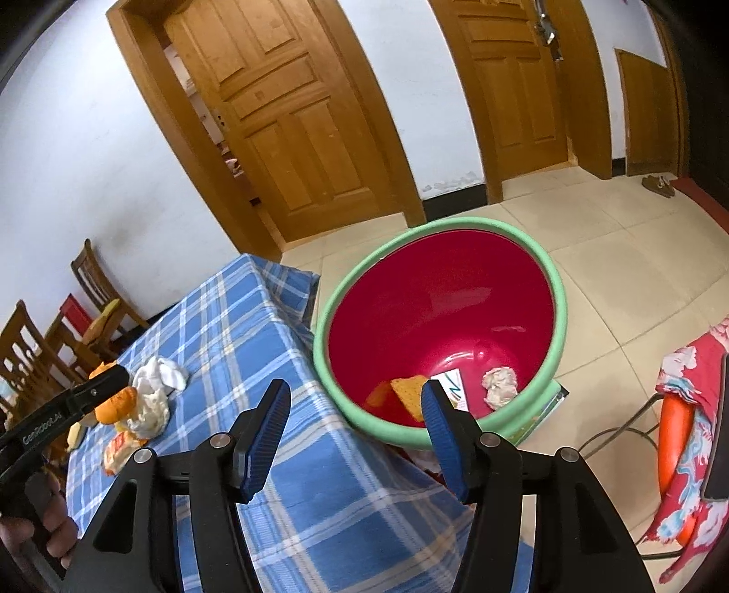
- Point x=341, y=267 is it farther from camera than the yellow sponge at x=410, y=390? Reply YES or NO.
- YES
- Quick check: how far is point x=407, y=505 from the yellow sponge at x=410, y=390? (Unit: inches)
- ~10 inches
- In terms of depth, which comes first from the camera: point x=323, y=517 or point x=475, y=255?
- point x=323, y=517
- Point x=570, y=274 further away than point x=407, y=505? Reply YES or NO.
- YES
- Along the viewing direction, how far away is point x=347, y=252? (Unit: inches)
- ~56 inches
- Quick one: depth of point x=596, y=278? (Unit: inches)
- ~29 inches
